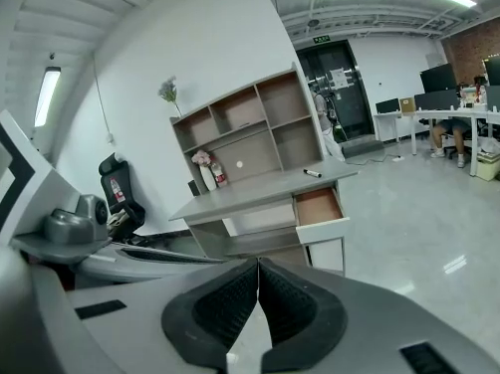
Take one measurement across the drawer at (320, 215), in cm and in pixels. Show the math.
Real size ~ 19.8 cm
Opposite edges: (297, 220), (342, 211)
Apparent size = sqrt((342 - 297)**2 + (220 - 211)**2) = 46 px
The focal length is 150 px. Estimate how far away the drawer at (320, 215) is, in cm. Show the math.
Depth = focal length * real size / apparent size = 150 * 19.8 / 46 = 64.6 cm
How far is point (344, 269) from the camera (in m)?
0.767
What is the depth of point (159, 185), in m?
1.321
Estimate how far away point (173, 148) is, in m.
1.160
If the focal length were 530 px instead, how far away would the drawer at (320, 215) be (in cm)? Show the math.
Depth = focal length * real size / apparent size = 530 * 19.8 / 46 = 228.1 cm
